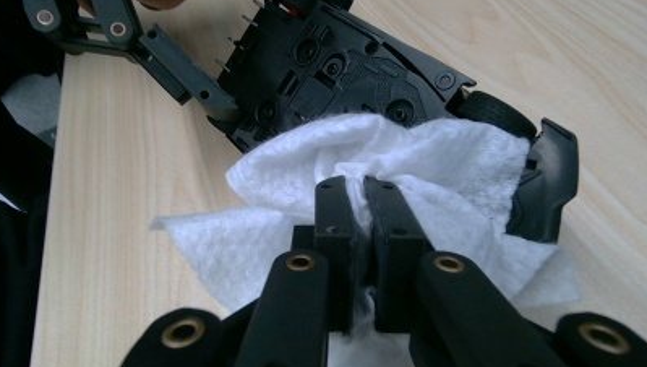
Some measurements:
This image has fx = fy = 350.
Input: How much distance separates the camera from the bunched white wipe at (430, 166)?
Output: It's 9.3cm away.
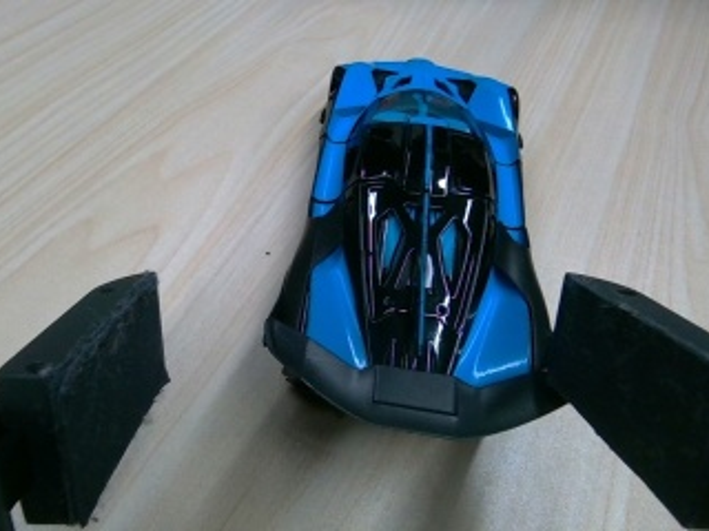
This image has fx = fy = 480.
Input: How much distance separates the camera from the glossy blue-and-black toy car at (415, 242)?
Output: It's 11.1cm away.
